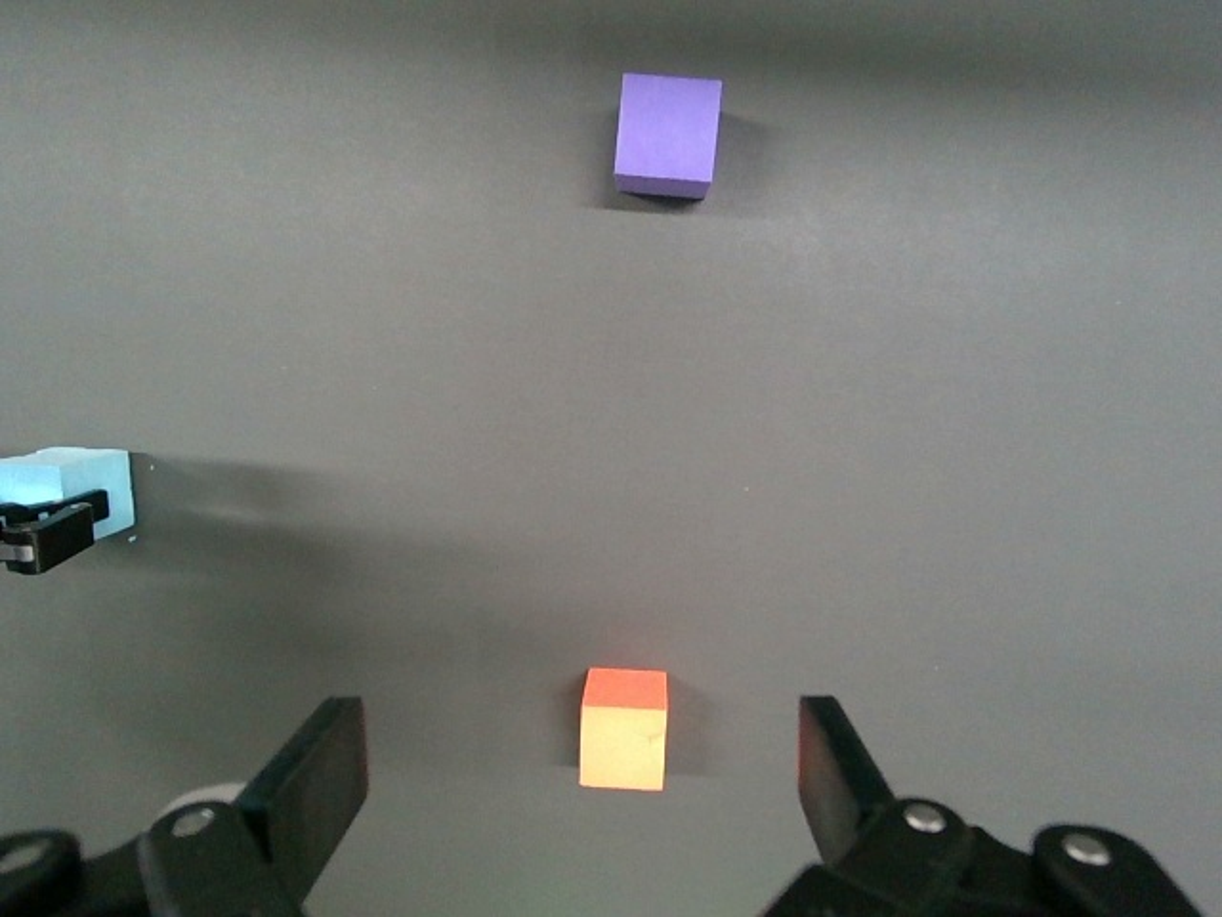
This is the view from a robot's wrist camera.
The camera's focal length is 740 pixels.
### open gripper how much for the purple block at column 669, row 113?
Close to 5.8 centimetres.

